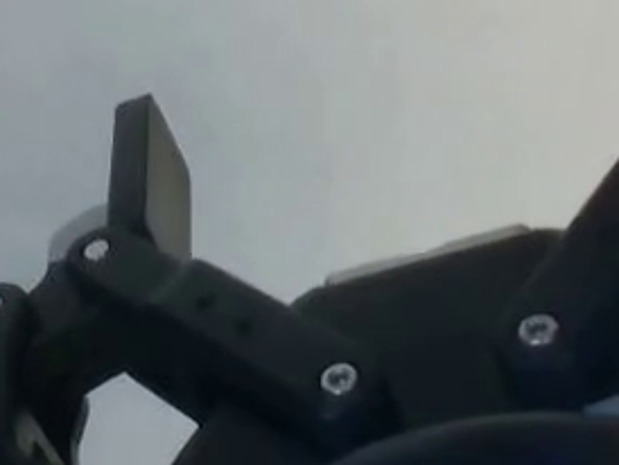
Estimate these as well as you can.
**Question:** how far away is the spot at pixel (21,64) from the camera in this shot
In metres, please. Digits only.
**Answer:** 0.543

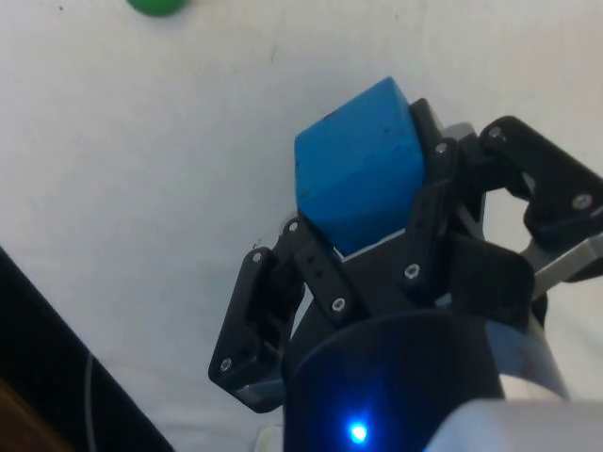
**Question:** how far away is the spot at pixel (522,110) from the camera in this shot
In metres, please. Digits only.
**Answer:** 0.388

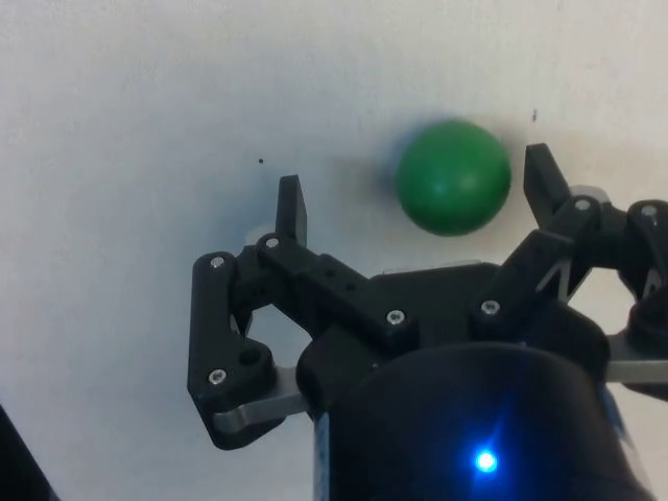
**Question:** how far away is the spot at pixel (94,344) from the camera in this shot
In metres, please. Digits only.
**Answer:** 0.357

